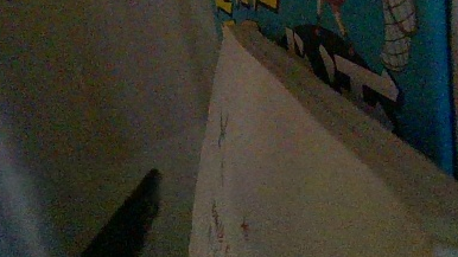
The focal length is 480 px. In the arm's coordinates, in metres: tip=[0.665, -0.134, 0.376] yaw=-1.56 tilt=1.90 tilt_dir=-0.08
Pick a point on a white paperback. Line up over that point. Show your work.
White paperback: pixel (310, 237)
Where the gripper would land: (244, 239)
Gap right in the image: about 0.011 m
Gap up in the image: about -0.027 m
Image right, in the arm's axes = (cos(yaw), sin(yaw)) = (cos(-1.56), sin(-1.56)) = (0.011, -1.000)
Image up, in the arm's axes = (-sin(yaw), cos(yaw)) = (1.000, 0.011)
Move = gap right * image right + gap up * image up = 0.011 * (0.011, -1.000) + (-0.027) * (1.000, 0.011) = (-0.027, -0.011) m
New position = tip + move = (0.665, -0.134) + (-0.027, -0.011) = (0.638, -0.145) m
Distance to move = sqrt((-0.027)^2 + (-0.011)^2) = 0.029 m
Lined up before moving (within 0.02 m)? 0.029 >= 0.02, so no
